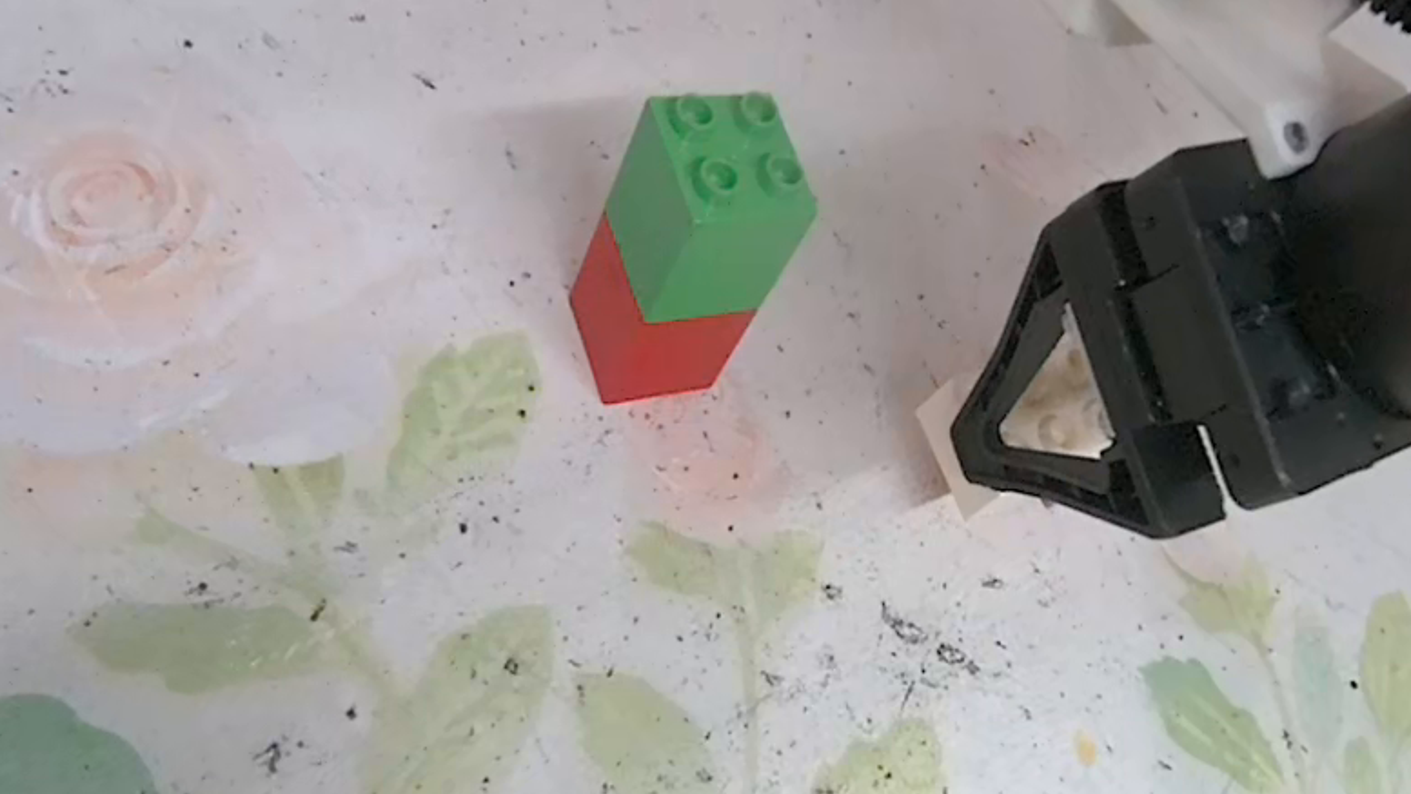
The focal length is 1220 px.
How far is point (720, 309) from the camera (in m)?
0.30
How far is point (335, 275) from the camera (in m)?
0.30
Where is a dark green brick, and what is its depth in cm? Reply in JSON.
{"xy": [716, 204], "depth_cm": 26.4}
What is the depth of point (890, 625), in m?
0.33
